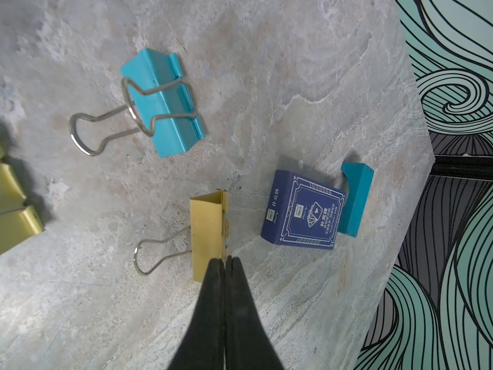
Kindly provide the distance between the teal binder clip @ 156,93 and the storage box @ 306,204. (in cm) approx. 14.9 centimetres
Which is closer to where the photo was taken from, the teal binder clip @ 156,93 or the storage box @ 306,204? the teal binder clip
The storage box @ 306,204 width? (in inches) approx. 2.2 inches
